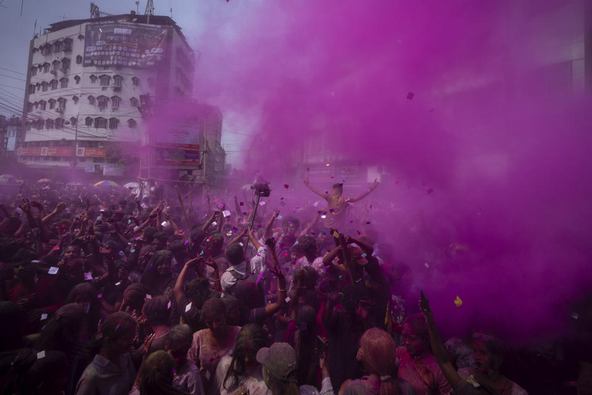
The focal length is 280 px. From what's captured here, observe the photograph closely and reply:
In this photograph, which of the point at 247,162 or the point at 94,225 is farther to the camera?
the point at 247,162

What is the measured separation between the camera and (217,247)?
165 inches

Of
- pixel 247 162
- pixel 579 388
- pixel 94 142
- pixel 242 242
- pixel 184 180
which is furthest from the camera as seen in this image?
pixel 94 142

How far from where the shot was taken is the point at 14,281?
10.2 ft

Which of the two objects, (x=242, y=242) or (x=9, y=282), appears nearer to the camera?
(x=9, y=282)

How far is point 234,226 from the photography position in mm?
8266

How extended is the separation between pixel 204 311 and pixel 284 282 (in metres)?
0.81

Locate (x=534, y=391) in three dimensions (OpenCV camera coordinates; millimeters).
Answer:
(2223, 1809, 2627)

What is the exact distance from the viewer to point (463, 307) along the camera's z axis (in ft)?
11.3

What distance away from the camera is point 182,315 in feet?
9.30

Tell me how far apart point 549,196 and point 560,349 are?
267cm

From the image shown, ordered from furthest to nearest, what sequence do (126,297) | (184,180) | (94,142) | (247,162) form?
1. (94,142)
2. (184,180)
3. (247,162)
4. (126,297)

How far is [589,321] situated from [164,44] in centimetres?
4941

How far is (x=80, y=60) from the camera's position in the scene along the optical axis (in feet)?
140

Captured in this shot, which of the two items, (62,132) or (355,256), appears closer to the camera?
(355,256)

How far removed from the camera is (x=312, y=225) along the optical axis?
6.43 metres

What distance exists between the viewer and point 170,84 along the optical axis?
1634 inches

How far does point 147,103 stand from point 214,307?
600 inches

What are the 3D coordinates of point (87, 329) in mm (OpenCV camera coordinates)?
(-2025, 1287, 2740)

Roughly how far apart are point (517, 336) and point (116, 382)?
12.6ft

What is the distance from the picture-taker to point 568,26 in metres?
4.97

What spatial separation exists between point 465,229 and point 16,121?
6583 cm

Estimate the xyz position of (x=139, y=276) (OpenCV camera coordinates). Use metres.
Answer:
(-2.24, 1.13, 4.04)
